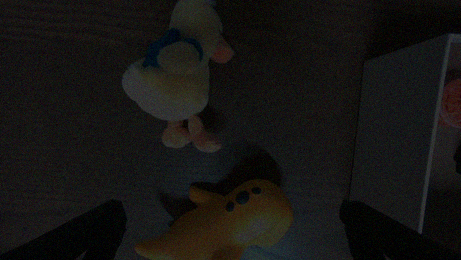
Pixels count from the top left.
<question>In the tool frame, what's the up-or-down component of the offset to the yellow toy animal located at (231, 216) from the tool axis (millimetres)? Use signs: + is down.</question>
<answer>93</answer>
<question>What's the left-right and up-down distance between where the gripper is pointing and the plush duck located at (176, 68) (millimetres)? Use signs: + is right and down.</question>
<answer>[-42, -35]</answer>
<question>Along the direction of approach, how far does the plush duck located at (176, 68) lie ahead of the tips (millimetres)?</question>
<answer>113</answer>
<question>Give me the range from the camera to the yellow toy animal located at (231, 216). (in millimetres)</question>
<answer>215</answer>
